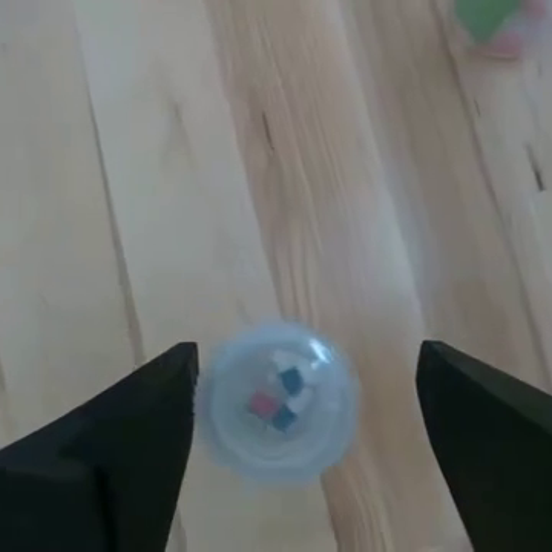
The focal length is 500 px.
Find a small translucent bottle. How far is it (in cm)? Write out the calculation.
Pixel: (276, 390)
Opposite edges: (277, 324), (277, 482)
Size in pixels = 482 - 324 = 158 px
Physical size ≈ 4.8 cm
Distance = focal length × physical size / size in pixels = 500 × 4.8 / 158 = 15.2 cm
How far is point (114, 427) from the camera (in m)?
0.067
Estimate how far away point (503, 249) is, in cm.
16.2
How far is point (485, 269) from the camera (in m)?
0.161
